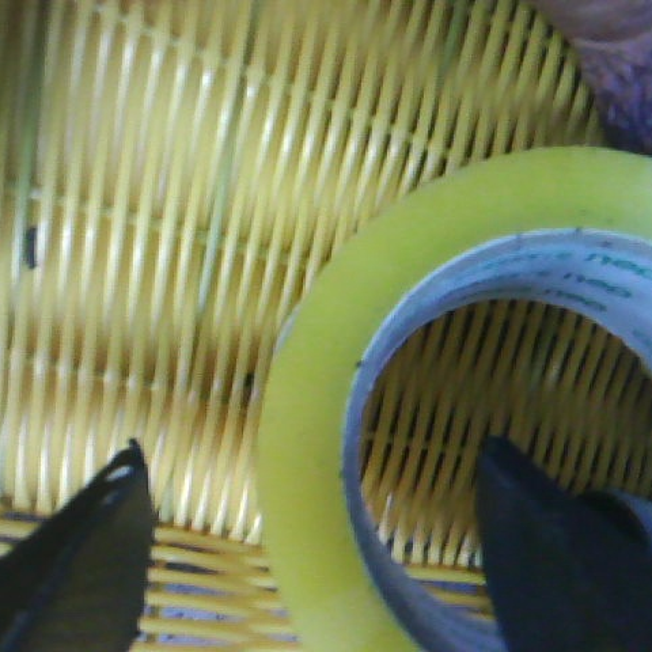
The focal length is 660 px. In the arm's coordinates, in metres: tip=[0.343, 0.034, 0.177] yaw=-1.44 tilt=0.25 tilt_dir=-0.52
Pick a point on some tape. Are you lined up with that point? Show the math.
Tape: at (611, 237)
Spot straight below the gripper: (311, 491)
Offset right in the picture ~ 0.060 m
Offset up in the picture ~ 0.042 m
Picture right, in the arm's axes = (cos(yaw), sin(yaw)) = (cos(-1.44), sin(-1.44)) = (0.130, -0.991)
Picture up, in the arm's axes = (-sin(yaw), cos(yaw)) = (0.991, 0.130)
Move = offset right * picture right + offset up * picture up = 0.060 * (0.130, -0.991) + 0.042 * (0.991, 0.130) = (0.049, -0.054) m
Goal = tip + move = (0.343, 0.034) + (0.049, -0.054) = (0.392, -0.020) m
Distance to move = sqrt(0.049**2 + (-0.054)**2) = 0.073 m
Lined up (within 0.02 m)? 0.073 >= 0.02, so no
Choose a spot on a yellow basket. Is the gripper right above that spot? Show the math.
Yellow basket: at (204, 146)
Spot straight below the gripper: (311, 491)
Offset right in the picture ~ -0.015 m
Offset up in the picture ~ 0.064 m
Picture right, in the arm's axes = (cos(yaw), sin(yaw)) = (cos(-1.44), sin(-1.44)) = (0.130, -0.991)
Picture up, in the arm's axes = (-sin(yaw), cos(yaw)) = (0.991, 0.130)
Move = offset right * picture right + offset up * picture up = -0.015 * (0.130, -0.991) + 0.064 * (0.991, 0.130) = (0.061, 0.023) m
Goal = tip + move = (0.343, 0.034) + (0.061, 0.023) = (0.404, 0.057) m
Distance to move = sqrt(0.061**2 + 0.023**2) = 0.065 m
Lined up (within 0.02 m)? 0.065 >= 0.02, so no
